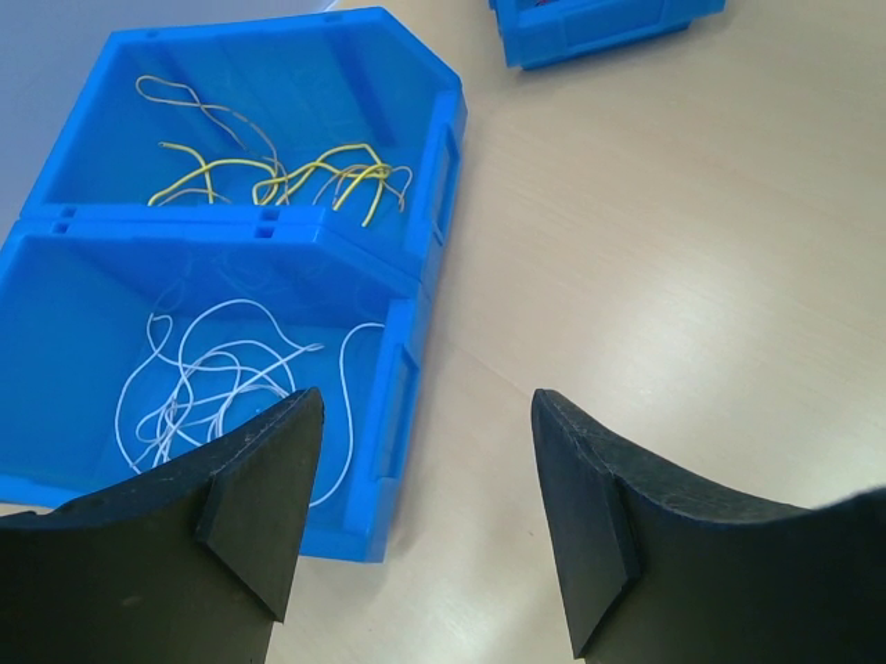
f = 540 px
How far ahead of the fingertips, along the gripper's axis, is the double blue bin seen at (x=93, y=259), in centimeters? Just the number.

16.6

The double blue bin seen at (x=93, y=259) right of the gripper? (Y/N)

N.

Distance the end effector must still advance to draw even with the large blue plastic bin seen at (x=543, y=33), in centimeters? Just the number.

31.5

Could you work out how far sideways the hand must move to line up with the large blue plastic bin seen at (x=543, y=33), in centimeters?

right: 7.3

